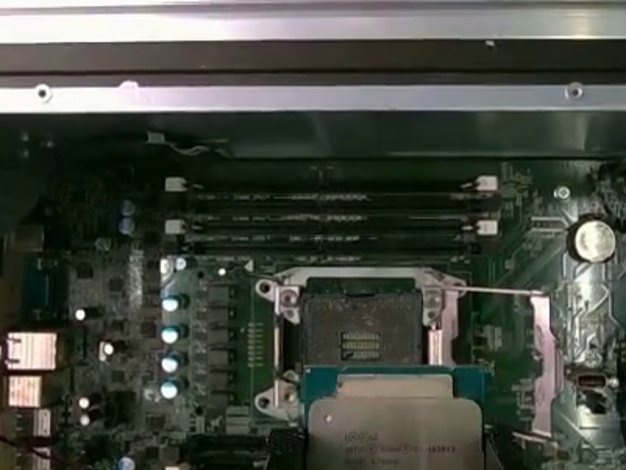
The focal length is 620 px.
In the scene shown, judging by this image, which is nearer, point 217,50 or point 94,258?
point 217,50

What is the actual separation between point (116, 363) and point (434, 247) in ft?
0.55

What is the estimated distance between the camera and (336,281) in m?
0.30

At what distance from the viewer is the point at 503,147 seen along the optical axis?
28.0 cm

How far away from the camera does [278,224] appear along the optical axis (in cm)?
30.7

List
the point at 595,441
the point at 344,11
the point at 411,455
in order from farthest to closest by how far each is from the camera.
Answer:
1. the point at 344,11
2. the point at 595,441
3. the point at 411,455

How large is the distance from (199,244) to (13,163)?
0.302ft

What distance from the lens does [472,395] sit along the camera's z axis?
0.505 ft

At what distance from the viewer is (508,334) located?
11.70 inches

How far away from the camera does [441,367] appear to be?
158mm

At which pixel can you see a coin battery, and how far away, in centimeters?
(590, 238), 28.9 centimeters

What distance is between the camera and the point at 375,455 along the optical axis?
0.497 ft

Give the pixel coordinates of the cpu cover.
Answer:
(544, 369)

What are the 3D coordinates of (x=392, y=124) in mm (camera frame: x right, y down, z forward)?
(30, -42, 232)

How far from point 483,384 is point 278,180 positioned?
0.579 feet

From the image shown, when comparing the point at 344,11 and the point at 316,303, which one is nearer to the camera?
the point at 316,303

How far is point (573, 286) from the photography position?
29.5 centimetres

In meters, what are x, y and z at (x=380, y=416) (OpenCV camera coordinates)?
(0.017, 0.044, 0.152)

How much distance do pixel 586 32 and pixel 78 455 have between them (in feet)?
1.10
